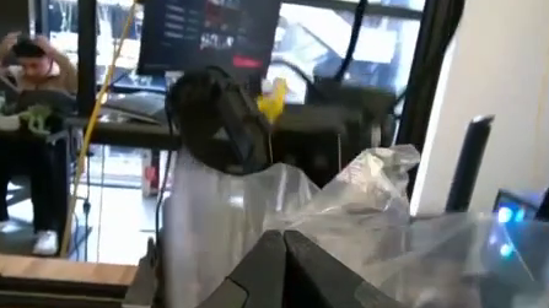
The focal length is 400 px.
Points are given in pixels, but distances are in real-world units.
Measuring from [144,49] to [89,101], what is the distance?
0.248m

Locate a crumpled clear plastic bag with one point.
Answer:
[366, 222]

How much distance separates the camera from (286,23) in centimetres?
329.6

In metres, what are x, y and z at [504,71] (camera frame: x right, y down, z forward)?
(1.534, -0.547, 2.806)

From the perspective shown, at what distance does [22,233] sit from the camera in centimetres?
236.3

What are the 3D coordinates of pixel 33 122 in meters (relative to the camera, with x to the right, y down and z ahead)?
(-1.124, -0.150, 1.782)

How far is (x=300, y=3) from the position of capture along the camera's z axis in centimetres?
328.4

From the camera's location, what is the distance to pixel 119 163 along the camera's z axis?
3.202m

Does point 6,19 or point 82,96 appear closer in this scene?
point 82,96

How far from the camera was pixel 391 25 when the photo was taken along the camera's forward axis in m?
3.466

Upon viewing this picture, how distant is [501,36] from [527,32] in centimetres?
15.7

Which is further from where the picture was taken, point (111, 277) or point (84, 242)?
point (84, 242)

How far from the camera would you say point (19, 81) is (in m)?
1.997

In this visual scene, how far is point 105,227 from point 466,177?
94.97 inches

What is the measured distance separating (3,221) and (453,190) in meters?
2.917

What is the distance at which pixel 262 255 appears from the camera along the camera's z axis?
0.084 meters

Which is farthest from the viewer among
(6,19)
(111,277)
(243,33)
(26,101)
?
(6,19)

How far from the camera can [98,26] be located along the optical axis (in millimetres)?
1010
